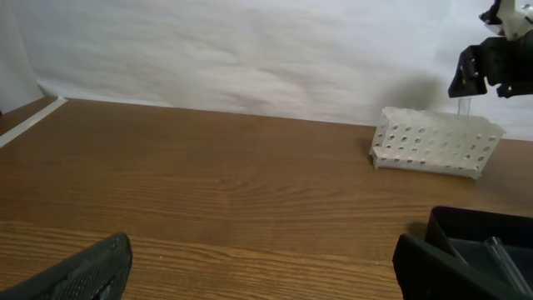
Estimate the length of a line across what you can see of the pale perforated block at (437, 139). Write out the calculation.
Physical size: about 10.1 cm
Endpoints: (434, 172), (440, 113)
Size in pixels = sqrt((440 - 434)^2 + (172 - 113)^2) = 59 px
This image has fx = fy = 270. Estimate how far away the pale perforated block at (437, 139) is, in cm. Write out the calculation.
Depth = focal length * physical size / size in pixels = 270 * 10.1 / 59 = 46.2 cm
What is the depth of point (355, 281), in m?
0.278
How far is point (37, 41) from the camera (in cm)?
57.0
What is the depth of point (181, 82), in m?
0.597
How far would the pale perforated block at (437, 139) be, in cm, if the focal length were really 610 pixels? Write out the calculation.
Depth = focal length * physical size / size in pixels = 610 * 10.1 / 59 = 104.4 cm
